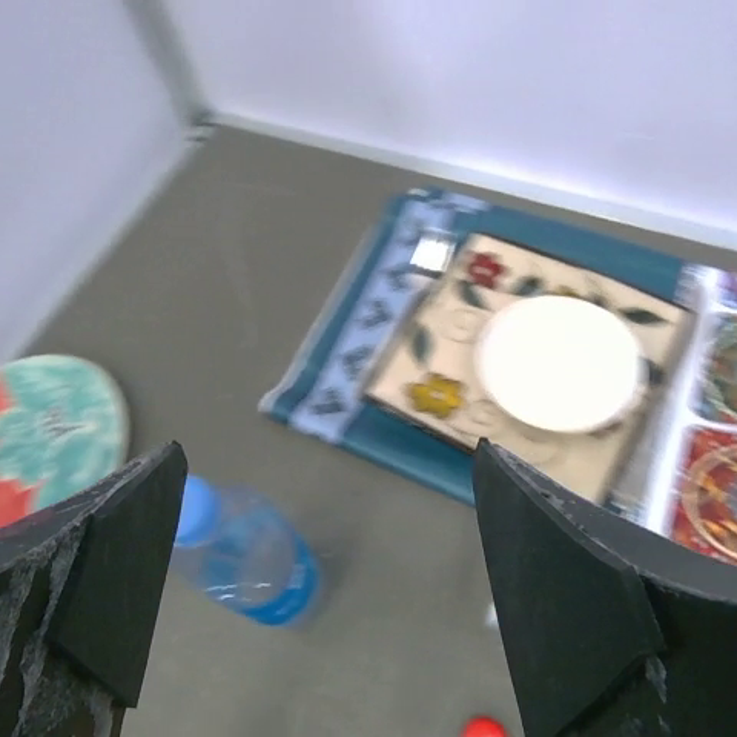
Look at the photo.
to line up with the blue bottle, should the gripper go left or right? Left.
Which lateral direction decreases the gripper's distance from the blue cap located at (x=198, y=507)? Left.
